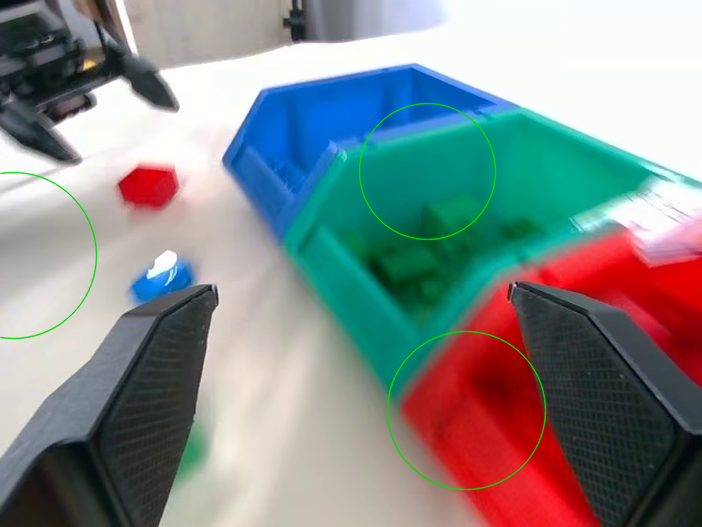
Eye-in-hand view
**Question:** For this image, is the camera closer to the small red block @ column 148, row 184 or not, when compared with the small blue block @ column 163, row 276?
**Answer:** no

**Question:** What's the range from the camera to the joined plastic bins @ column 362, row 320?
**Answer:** 20.6 cm

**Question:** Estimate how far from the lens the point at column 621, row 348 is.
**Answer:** 6.7 cm

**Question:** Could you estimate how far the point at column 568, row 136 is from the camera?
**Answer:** 25.0 cm

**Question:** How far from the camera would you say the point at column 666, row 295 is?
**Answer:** 17.9 cm

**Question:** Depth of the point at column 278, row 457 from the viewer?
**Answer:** 19.5 cm

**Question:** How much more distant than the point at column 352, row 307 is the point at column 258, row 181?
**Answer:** 7.6 cm

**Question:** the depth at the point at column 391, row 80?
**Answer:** 34.9 cm

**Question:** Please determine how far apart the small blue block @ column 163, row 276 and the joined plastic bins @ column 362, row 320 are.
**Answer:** 12.5 cm

